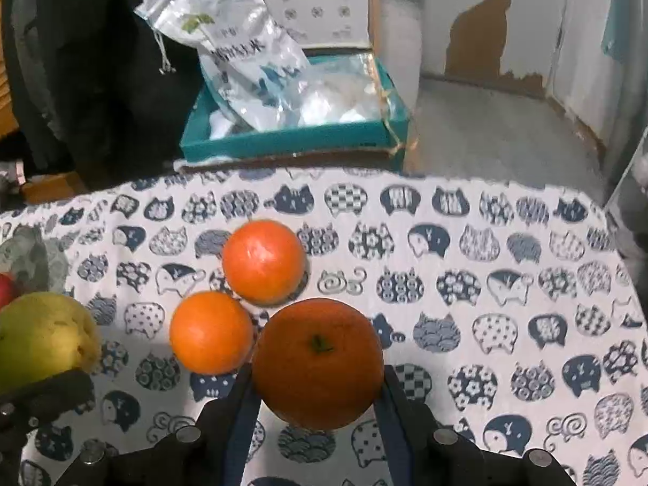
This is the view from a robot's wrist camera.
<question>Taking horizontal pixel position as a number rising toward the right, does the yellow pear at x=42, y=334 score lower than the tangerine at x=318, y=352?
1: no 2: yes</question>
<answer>2</answer>
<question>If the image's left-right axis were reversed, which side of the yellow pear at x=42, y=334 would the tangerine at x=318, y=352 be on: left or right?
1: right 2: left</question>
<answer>2</answer>
